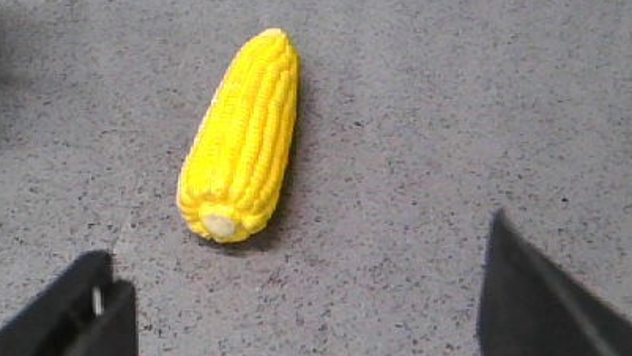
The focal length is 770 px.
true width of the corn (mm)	49
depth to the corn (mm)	384
